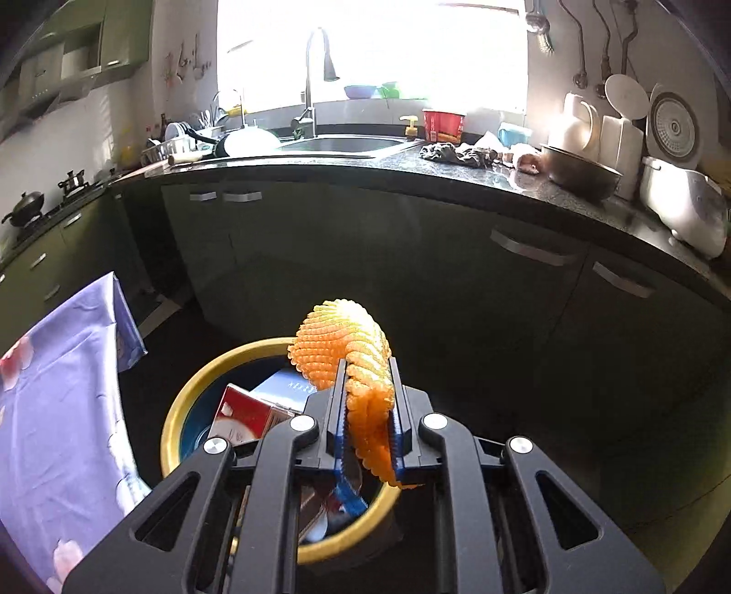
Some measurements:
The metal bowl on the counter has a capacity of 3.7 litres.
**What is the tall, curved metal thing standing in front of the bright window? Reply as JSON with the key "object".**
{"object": "faucet"}

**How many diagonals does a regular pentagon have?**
A regular pentagon has five diagonals.

**Tell me how much more distant pixel (188, 104) is than the red-and-white carton near (242, 418). Report lengths in centimeters. Round it.**
Roughly 90 centimetres

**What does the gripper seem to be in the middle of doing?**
Holding an orange item over a bin

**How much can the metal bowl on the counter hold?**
3.7 litres

**Can you tell how much farther the camera is from pixel (413, 536) than from the yellow-rimmed bin near (181, 402) in centimeters? Round it.**
Roughly 31 centimetres

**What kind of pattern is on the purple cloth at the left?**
A floral pattern

